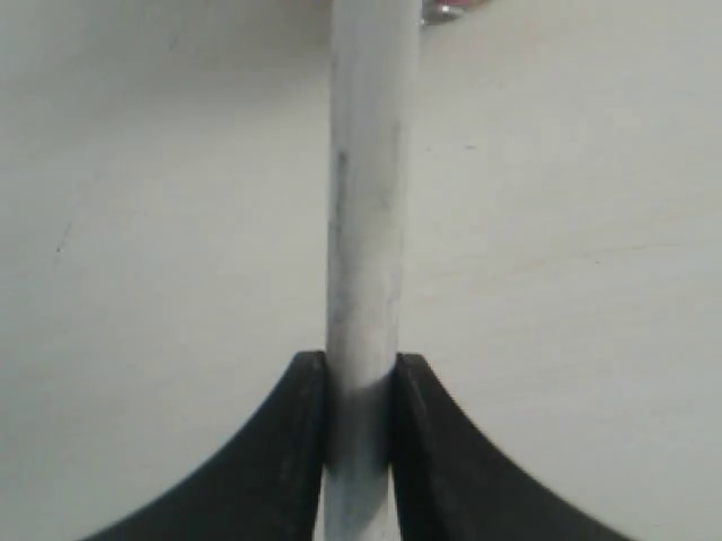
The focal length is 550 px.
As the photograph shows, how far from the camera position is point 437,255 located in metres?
0.237

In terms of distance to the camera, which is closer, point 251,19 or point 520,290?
point 520,290

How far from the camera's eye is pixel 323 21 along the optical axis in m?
0.245

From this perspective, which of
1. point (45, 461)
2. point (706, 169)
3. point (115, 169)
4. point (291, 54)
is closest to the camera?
point (706, 169)

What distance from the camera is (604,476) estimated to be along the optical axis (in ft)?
0.737

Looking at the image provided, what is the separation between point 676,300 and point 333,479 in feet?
0.544

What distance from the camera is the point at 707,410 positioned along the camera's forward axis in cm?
21.2

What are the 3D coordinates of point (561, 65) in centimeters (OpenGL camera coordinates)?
(7.9, 7.0, -21.9)

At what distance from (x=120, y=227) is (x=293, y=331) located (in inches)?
4.17

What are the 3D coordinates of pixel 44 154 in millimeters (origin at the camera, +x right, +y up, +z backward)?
(-164, 47, -293)

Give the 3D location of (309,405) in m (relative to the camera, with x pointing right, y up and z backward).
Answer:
(-0.008, -0.026, -0.091)

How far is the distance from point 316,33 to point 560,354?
172 mm

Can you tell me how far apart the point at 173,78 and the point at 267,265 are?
0.332ft

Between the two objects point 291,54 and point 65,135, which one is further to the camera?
point 65,135

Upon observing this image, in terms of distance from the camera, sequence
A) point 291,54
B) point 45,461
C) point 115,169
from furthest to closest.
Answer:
point 45,461
point 115,169
point 291,54

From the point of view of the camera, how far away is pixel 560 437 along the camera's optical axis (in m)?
0.228

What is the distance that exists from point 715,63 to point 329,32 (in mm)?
151

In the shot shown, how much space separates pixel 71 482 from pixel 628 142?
323 mm

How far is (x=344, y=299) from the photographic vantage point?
0.097m

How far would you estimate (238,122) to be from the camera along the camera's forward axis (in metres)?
0.260

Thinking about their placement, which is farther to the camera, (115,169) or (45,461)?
(45,461)

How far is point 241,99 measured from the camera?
25.9 centimetres

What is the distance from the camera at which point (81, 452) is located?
302 millimetres
